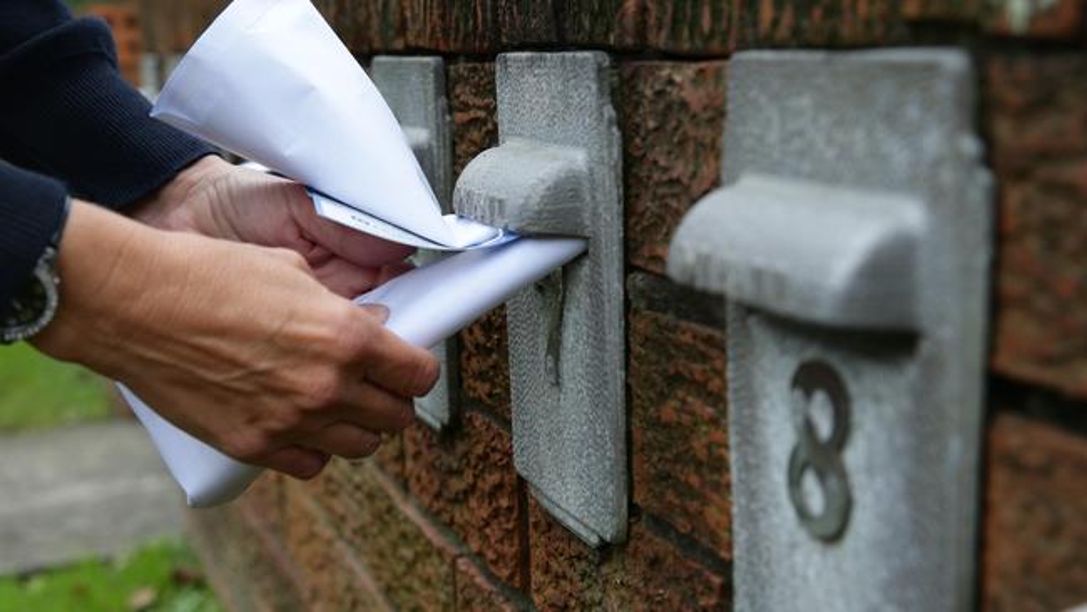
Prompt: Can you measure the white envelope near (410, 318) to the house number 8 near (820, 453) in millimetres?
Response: 179 mm

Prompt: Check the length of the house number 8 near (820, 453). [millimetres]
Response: 53 mm

